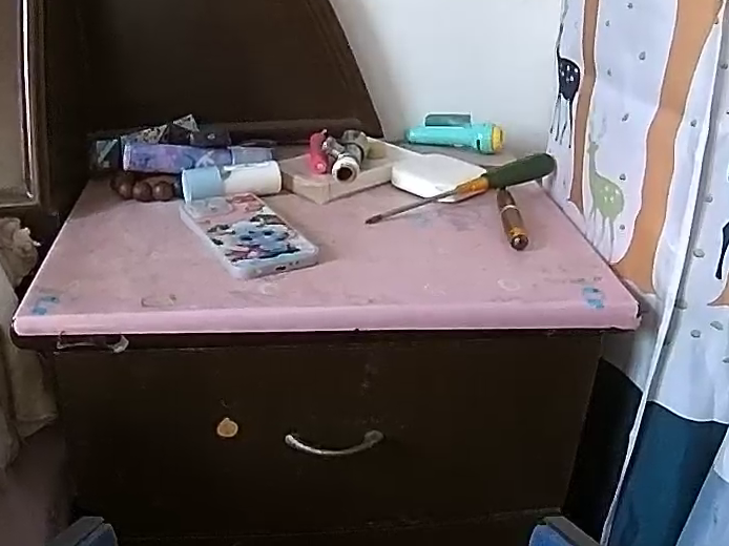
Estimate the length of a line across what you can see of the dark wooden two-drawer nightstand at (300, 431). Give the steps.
True span ~ 43.3 cm
Endpoints: (65, 430), (579, 434)
Apparent span = sqrt((579 - 65)**2 + (434 - 430)**2) = 514 px
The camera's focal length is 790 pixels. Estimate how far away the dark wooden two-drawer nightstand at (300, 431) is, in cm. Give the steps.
Depth = focal length * true span / apparent span = 790 * 43.3 / 514 = 66.6 cm
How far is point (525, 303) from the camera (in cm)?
58.0
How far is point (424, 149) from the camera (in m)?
0.89
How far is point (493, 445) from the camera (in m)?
0.65
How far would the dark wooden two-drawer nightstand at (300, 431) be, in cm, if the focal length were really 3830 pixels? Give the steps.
Depth = focal length * true span / apparent span = 3830 * 43.3 / 514 = 322.6 cm
